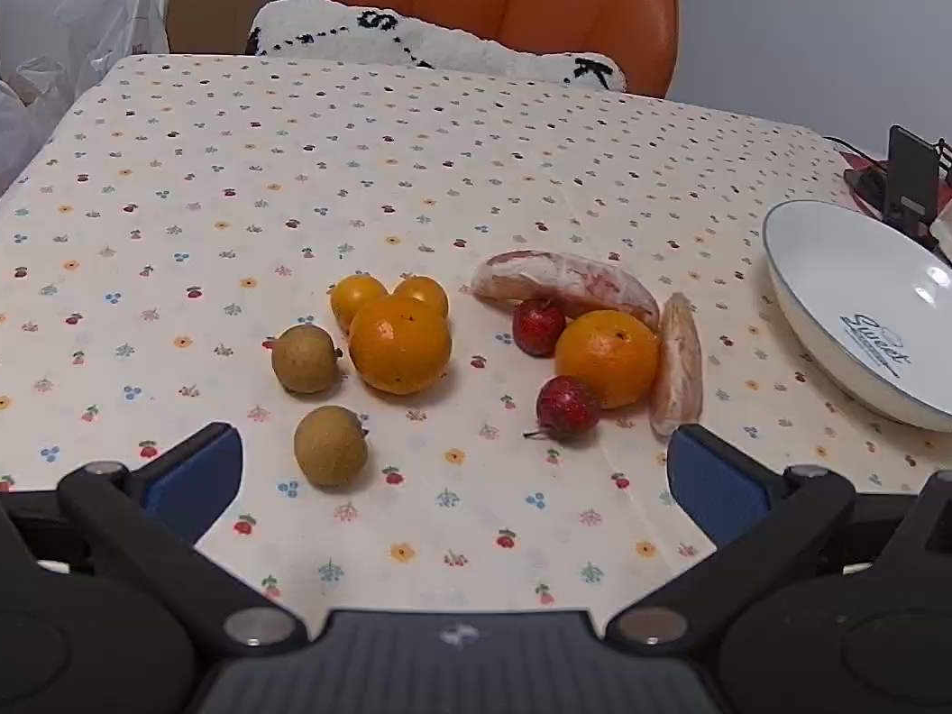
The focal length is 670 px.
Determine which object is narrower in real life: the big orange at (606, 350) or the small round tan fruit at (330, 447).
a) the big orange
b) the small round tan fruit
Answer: b)
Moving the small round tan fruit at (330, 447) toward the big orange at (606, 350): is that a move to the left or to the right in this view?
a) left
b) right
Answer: b)
